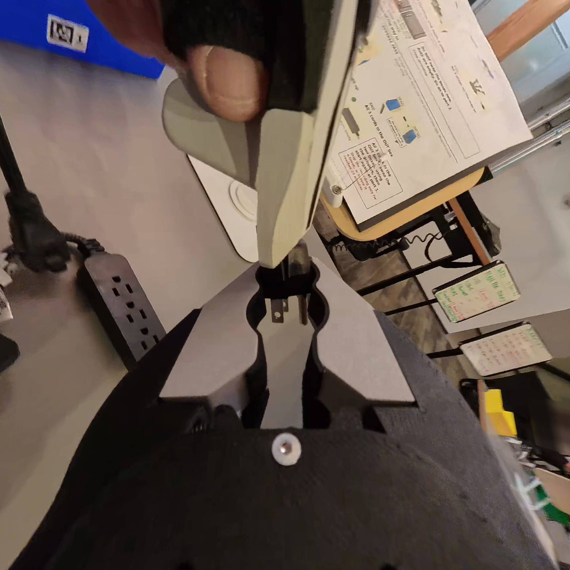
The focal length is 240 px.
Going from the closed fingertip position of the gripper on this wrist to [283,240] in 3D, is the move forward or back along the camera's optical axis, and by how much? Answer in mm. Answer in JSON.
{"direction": "back", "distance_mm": 60}

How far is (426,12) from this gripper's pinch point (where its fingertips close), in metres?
0.462

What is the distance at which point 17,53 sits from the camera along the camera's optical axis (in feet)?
0.895

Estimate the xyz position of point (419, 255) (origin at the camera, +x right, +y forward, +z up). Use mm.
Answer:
(2304, 4101, 502)

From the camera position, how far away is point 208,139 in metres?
0.083

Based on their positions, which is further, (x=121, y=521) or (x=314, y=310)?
(x=314, y=310)

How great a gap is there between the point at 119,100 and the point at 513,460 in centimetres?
298.0

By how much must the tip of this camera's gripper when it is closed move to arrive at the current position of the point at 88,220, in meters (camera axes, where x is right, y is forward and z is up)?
(-0.214, 0.107, 0.056)

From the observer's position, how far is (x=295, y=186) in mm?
78

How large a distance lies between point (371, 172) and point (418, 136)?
84 millimetres

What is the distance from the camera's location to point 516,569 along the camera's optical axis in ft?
0.121

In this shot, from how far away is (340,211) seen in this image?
0.317 metres

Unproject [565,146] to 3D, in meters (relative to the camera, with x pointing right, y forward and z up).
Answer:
(3.389, 2.884, 1.674)

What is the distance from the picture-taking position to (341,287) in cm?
10.6

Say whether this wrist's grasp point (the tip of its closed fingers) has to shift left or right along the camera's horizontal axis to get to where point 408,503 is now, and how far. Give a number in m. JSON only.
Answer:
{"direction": "right", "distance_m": 0.021}

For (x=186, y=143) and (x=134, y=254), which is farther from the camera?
(x=134, y=254)

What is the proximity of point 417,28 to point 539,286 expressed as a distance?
465.3 centimetres

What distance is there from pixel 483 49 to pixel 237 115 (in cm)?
56.4

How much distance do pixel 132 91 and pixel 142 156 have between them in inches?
4.78

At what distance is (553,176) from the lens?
3.014 metres

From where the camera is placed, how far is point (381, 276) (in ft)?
10.969

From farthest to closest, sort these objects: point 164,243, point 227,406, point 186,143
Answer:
1. point 164,243
2. point 186,143
3. point 227,406

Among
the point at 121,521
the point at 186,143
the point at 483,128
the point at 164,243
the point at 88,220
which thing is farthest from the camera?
the point at 483,128

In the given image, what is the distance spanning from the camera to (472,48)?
0.371 meters

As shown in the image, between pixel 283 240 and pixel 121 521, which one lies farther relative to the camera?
pixel 283 240

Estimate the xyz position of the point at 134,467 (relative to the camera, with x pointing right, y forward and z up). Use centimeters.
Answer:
(-2.9, 4.7, -3.6)

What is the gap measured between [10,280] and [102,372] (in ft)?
0.338
